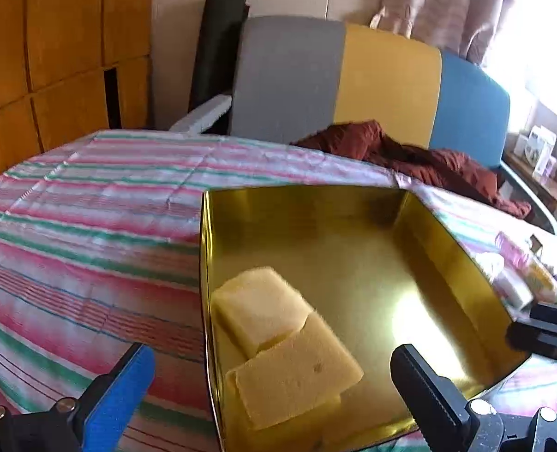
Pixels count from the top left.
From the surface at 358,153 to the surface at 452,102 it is 623mm.
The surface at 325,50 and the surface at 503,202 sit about 755mm from each other.
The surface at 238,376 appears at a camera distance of 144mm.
